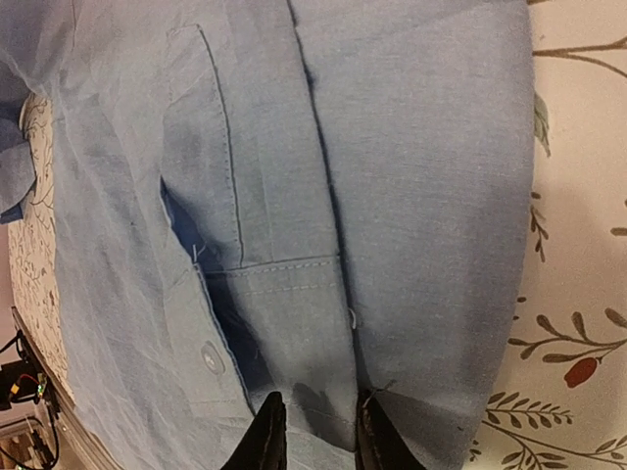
Estimate the distance between the camera and point (x=514, y=164). (in inches) Tell me briefly.
Its depth is about 2.8 inches.
Estimate the distance between the camera and point (x=579, y=346). (in inches) Tell me briefly.
Its depth is about 2.7 inches.
Estimate the distance between the camera and point (x=548, y=89). (in inches) Tell me briefly.
Its depth is about 2.7 inches.
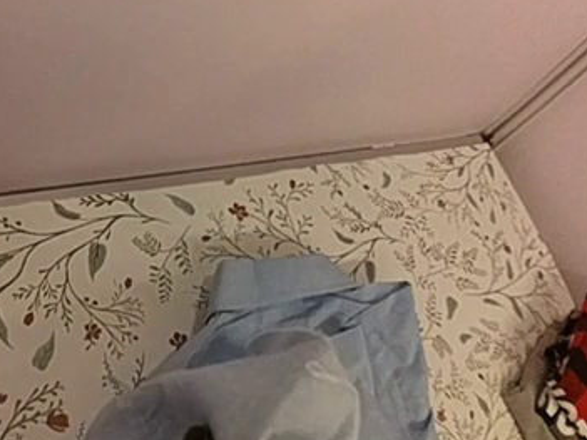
Estimate the distance between the camera and point (x=209, y=246). (in inches) Tell me briefly.
Its depth is about 19.6 inches.
Estimate the distance between the camera and point (x=106, y=127). (in inches) Tell me briefly.
Its depth is about 16.2 inches.
Estimate the distance between the camera and point (x=475, y=322). (in inches) Tell me briefly.
Its depth is about 25.3 inches.
